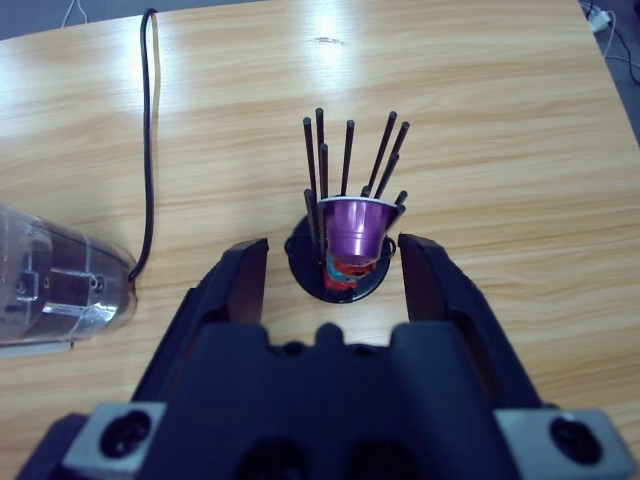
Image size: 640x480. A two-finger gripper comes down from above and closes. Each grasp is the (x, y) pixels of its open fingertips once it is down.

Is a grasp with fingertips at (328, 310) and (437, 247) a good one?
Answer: No

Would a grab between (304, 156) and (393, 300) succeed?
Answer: Yes

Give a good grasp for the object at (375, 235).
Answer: [[337, 283], [375, 189]]

